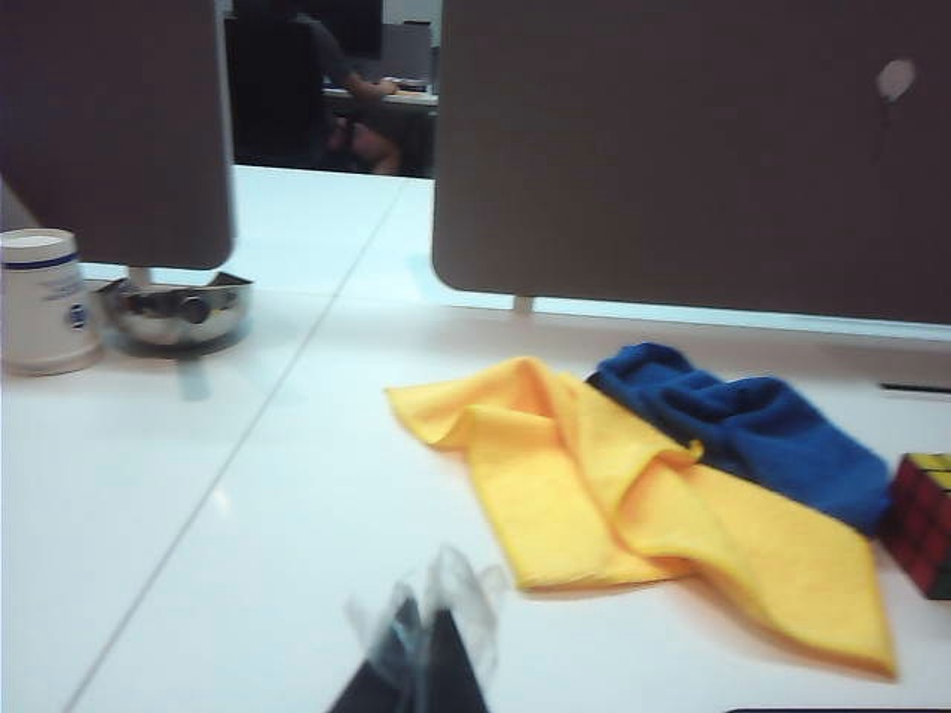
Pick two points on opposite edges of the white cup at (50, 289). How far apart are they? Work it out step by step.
True size ≈ 11.3 cm
Edges: (49, 228), (53, 375)
Size in pixels = √((53 - 49)² + (375 - 228)²) = 147 px
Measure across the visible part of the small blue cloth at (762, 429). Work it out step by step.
True size ≈ 21.7 cm
Edges: (604, 359), (889, 486)
Size in pixels = √((889 - 604)² + (486 - 359)²) = 312 px
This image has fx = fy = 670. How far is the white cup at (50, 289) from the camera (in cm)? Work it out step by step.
Distance = focal length × true size / size in pixels = 670 × 11.3 / 147 = 51.5 cm
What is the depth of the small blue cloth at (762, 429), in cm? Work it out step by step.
Distance = focal length × true size / size in pixels = 670 × 21.7 / 312 = 46.6 cm
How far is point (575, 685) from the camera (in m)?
0.296
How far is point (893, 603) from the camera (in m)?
0.357
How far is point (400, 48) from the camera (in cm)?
386.4
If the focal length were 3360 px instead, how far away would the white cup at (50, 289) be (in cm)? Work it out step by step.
Distance = focal length × true size / size in pixels = 3360 × 11.3 / 147 = 258.3 cm
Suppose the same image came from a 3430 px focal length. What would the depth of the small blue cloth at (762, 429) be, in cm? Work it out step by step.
Distance = focal length × true size / size in pixels = 3430 × 21.7 / 312 = 238.6 cm
